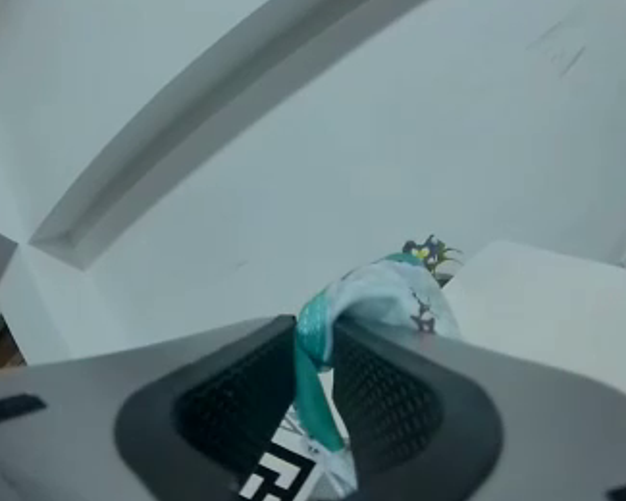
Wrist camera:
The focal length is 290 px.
For this image, determine the depth of the surface at x=143, y=305. Answer in a sentence.
The surface at x=143, y=305 lies at roughly 89.5 centimeters from the camera.
Say the depth of the surface at x=287, y=54. Answer in a sentence.
Judging by eye, the surface at x=287, y=54 is 63.4 centimeters from the camera.
How far from the camera would you say the surface at x=278, y=247 is? Answer in a sentence.
The camera is separated from the surface at x=278, y=247 by 75.9 centimeters.
I'd like the distance from the camera to the surface at x=451, y=101. Answer in a sentence.
The distance from the camera to the surface at x=451, y=101 is 60.0 centimeters.
Give me the range from the camera to the surface at x=524, y=212. Answer in a sentence.
Looking through the camera, the surface at x=524, y=212 is about 63.7 centimeters away.
How far is the surface at x=287, y=54 from the surface at x=436, y=87? Answer in a sentence.
The real-world distance between the surface at x=287, y=54 and the surface at x=436, y=87 is approximately 39.3 centimeters.
Less than 30 centimeters from the camera: is that where the surface at x=436, y=87 is?
No.
